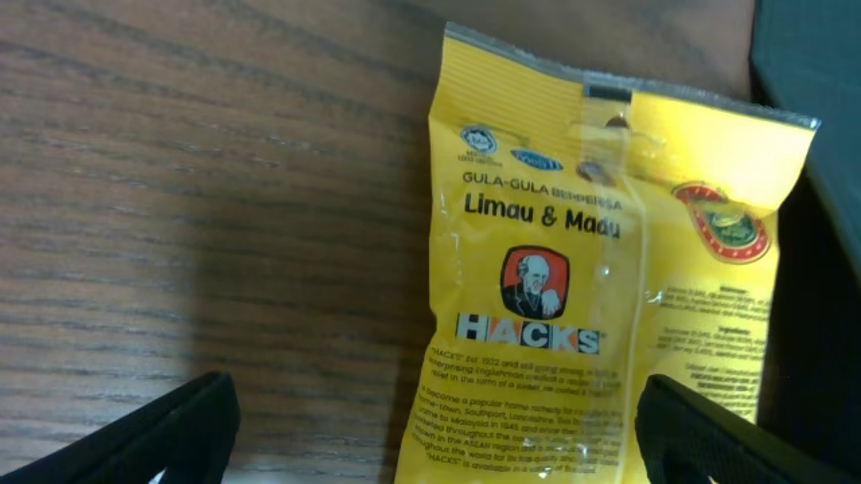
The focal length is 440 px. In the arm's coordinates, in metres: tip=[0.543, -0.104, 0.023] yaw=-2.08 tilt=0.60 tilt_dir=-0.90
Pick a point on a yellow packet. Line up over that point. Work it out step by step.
Yellow packet: pixel (614, 179)
Where the gripper would land: (426, 394)
Gap right in the picture ≈ 0.051 m
Gap up in the picture ≈ 0.052 m
Picture right, in the arm's axes = (cos(yaw), sin(yaw)) = (cos(-2.08), sin(-2.08)) = (-0.487, -0.873)
Picture up, in the arm's axes = (-sin(yaw), cos(yaw)) = (0.873, -0.487)
Move = gap right × picture right + gap up × picture up = 0.051 × (-0.487, -0.873) + 0.052 × (0.873, -0.487) = (0.021, -0.070) m
New position = tip + move = (0.543, -0.104) + (0.021, -0.070) = (0.564, -0.174) m
Length of the move = √(0.021² + (-0.070)²) = 0.073 m
Lined up to begin with (within 0.02 m)? 0.073 ≥ 0.02, so no
